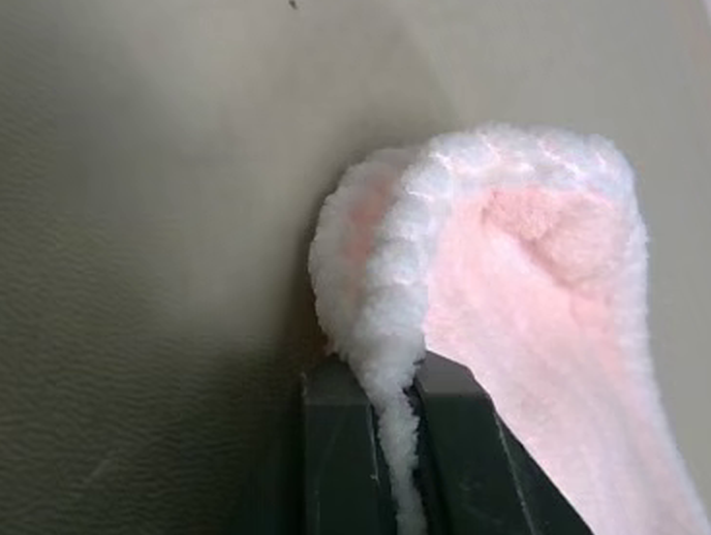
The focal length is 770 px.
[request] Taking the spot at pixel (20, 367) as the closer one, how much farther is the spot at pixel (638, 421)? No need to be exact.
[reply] roughly 9 centimeters
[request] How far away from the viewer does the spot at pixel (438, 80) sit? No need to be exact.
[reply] roughly 15 centimeters
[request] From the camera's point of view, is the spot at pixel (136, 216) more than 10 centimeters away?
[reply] nope
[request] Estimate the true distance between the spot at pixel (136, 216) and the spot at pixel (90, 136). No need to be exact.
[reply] roughly 1 centimeter
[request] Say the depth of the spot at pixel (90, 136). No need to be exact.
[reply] roughly 8 centimeters
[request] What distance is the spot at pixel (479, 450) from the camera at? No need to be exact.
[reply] roughly 7 centimeters
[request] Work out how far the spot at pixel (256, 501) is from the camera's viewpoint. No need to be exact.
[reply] roughly 7 centimeters
